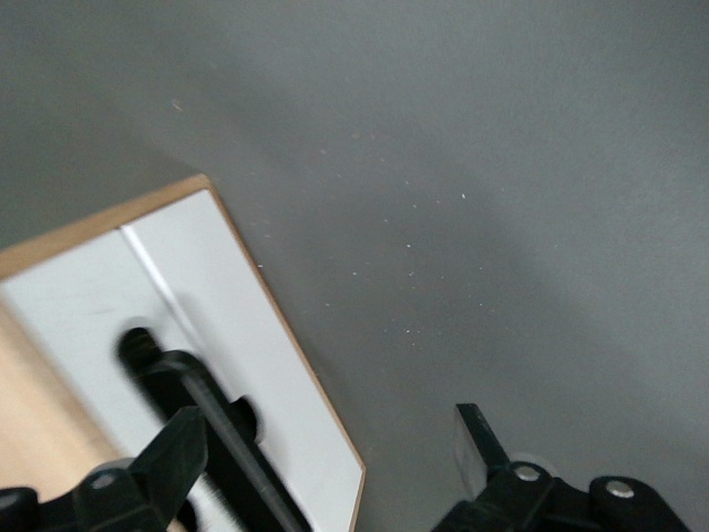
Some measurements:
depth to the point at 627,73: 27.0 centimetres.
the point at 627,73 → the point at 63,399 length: 36.5 centimetres.
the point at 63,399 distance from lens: 19.5 centimetres.
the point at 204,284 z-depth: 30.0 centimetres.
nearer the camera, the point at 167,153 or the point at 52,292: The point at 52,292.
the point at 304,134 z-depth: 32.4 centimetres.
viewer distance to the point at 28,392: 19.4 centimetres.
